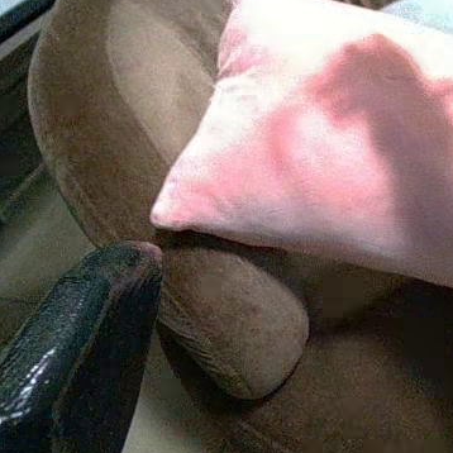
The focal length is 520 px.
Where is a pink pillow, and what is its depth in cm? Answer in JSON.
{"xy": [382, 153], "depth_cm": 42.8}
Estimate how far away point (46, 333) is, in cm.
6.5
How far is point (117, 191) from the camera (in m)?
0.462
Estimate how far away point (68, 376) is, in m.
0.062
